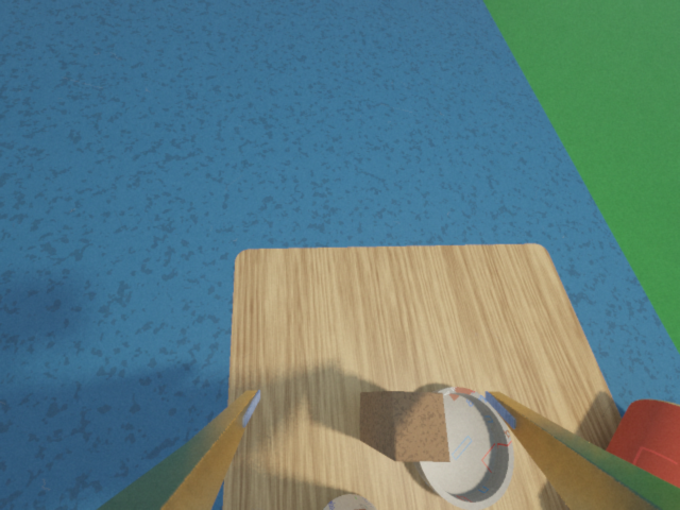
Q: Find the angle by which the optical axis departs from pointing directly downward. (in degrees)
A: 27°
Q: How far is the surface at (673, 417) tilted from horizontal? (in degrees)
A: 56°
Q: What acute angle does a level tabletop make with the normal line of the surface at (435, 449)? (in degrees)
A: 90°
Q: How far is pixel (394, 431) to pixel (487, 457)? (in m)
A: 0.13 m
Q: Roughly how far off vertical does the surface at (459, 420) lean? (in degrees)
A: 90°
